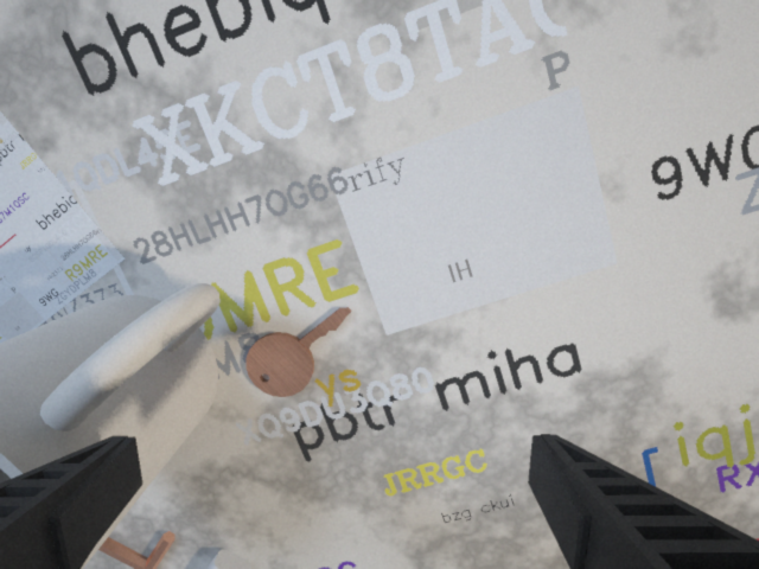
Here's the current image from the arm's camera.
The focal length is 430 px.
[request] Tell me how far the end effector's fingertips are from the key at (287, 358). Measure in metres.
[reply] 0.084 m
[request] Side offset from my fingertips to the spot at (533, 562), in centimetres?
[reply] right by 8.1 cm
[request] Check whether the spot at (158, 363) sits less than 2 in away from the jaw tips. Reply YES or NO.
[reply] NO
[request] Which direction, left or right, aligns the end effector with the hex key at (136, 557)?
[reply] left
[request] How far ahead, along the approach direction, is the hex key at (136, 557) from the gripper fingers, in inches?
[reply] 3.2 in
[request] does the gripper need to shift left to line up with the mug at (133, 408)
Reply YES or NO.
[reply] YES
